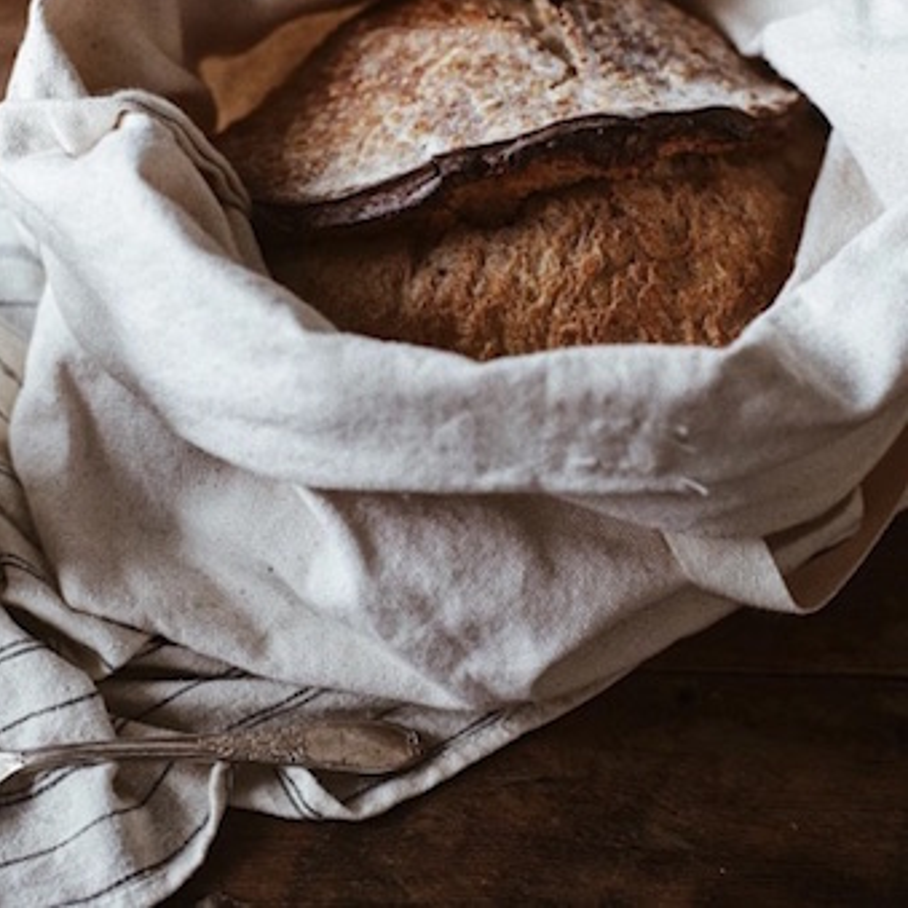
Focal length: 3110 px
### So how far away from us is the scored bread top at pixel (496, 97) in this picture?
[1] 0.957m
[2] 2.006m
[1] 0.957m

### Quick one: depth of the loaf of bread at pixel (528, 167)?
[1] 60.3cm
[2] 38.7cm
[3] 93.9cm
[3] 93.9cm

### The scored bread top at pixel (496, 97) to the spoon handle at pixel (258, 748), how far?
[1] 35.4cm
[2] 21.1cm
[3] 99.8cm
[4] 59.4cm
[2] 21.1cm

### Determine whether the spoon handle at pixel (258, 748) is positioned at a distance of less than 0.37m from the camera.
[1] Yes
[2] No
[2] No

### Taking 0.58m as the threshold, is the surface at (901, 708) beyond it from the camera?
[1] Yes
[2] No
[1] Yes

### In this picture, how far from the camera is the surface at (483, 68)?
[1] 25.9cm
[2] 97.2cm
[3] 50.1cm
[2] 97.2cm

